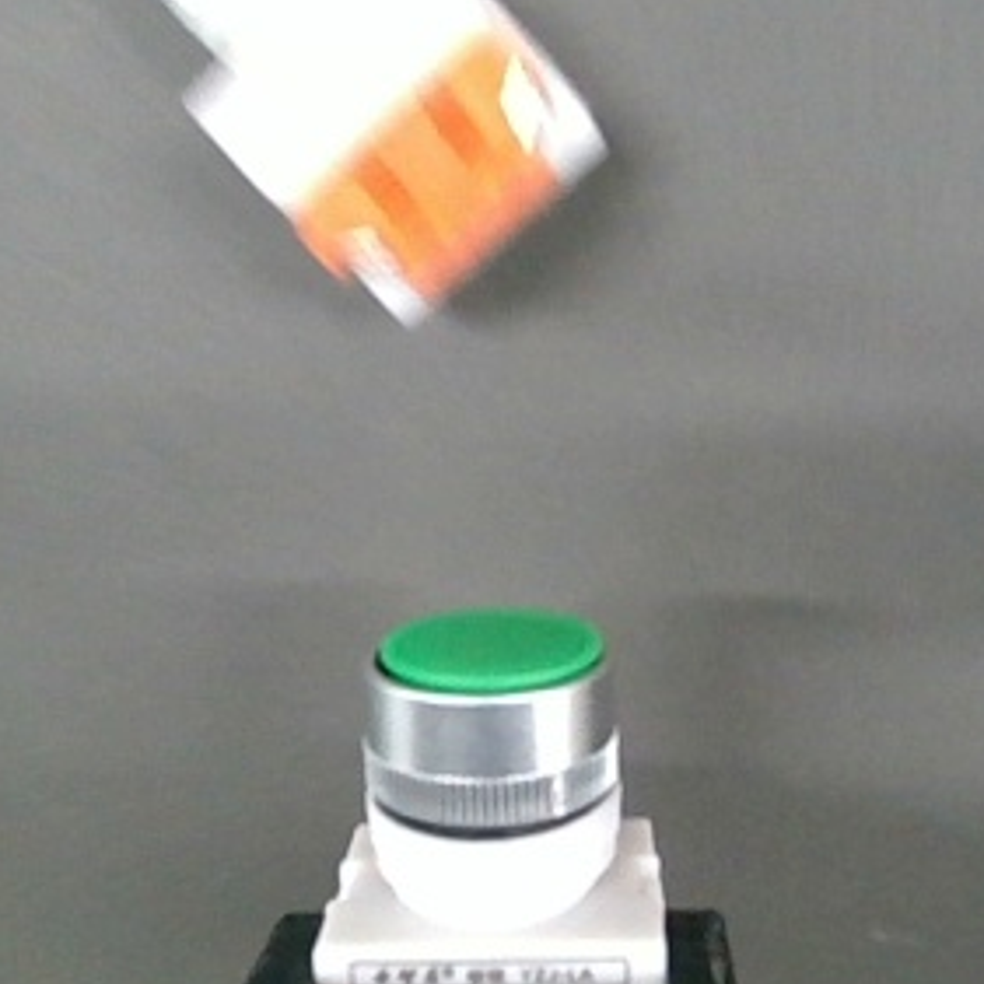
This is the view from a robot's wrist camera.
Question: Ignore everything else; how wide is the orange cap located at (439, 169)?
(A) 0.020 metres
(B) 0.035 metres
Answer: A

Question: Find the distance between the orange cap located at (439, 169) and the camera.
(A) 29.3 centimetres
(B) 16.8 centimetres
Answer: B

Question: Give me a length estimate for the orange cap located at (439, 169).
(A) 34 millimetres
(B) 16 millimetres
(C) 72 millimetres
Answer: A

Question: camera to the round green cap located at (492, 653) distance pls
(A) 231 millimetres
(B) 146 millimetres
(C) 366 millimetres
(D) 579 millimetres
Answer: B

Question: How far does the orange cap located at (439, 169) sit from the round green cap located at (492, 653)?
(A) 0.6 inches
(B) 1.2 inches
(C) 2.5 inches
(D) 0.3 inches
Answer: C

